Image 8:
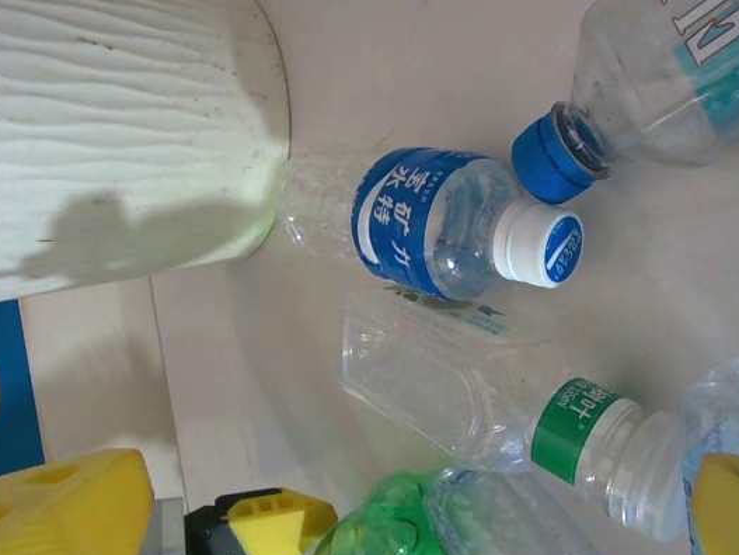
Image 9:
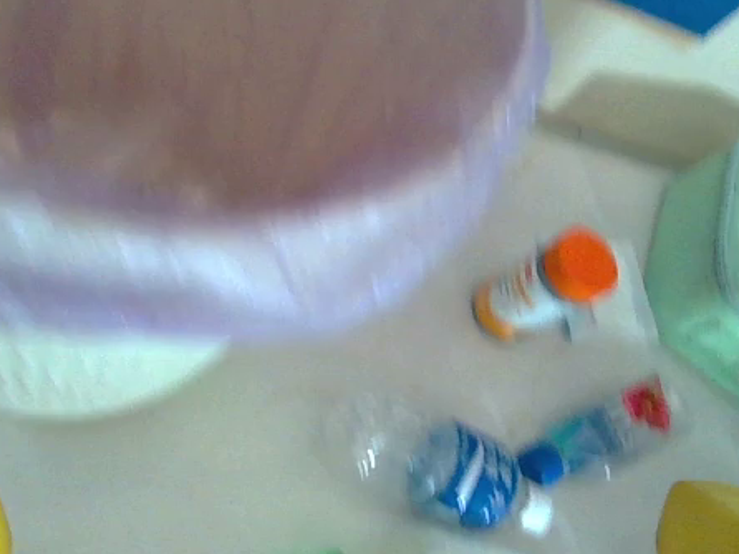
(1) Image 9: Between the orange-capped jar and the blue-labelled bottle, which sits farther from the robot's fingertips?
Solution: the orange-capped jar
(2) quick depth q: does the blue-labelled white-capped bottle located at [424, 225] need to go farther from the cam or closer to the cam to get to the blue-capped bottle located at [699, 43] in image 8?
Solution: closer
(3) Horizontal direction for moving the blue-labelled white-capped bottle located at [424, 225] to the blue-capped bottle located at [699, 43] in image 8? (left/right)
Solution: right
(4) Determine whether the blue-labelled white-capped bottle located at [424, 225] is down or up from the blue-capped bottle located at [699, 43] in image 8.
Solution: down
